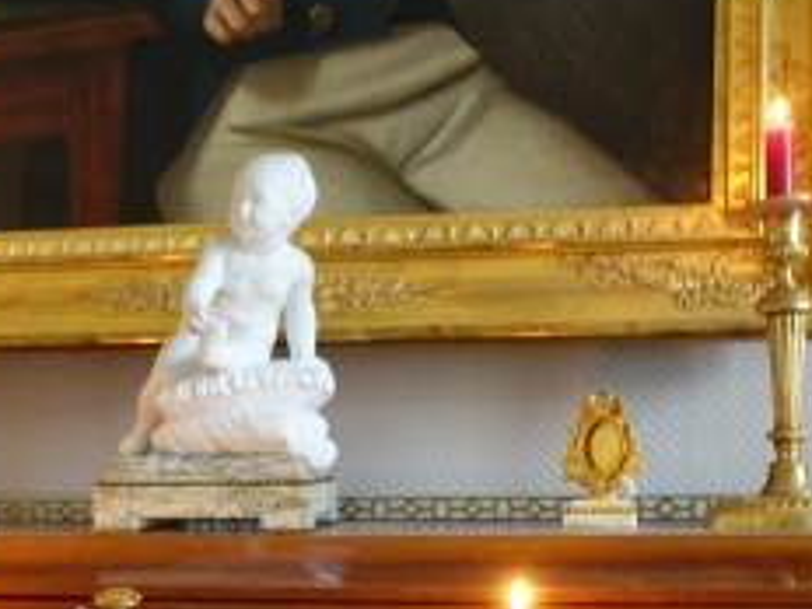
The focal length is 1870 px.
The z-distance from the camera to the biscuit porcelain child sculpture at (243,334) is 1.5 metres.
